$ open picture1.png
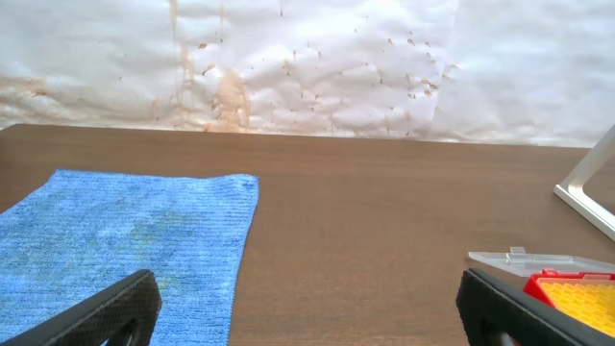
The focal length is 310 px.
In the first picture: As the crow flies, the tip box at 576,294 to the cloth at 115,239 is 448 mm.
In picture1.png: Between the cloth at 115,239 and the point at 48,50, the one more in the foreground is the cloth at 115,239.
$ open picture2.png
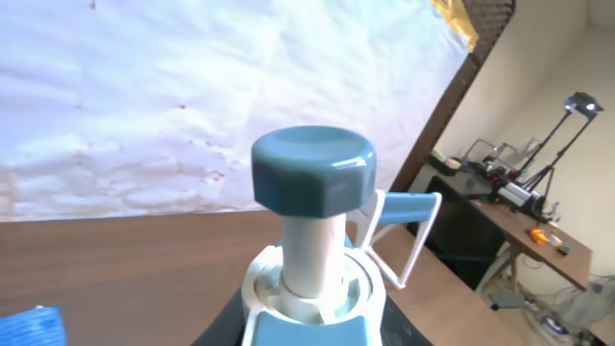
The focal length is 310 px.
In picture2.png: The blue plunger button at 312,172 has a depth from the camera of 60 mm.
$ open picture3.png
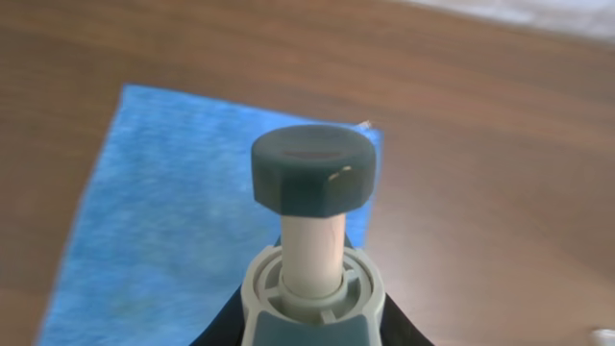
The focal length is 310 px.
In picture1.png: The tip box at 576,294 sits 264 mm from the camera.
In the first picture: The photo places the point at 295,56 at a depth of 554 mm.
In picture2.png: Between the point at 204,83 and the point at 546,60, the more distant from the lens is the point at 546,60.
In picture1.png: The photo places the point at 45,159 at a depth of 488 mm.
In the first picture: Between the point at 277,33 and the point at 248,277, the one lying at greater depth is the point at 277,33.
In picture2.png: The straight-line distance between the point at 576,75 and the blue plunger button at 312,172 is 4194 mm.
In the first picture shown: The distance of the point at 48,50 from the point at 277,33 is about 413 mm.
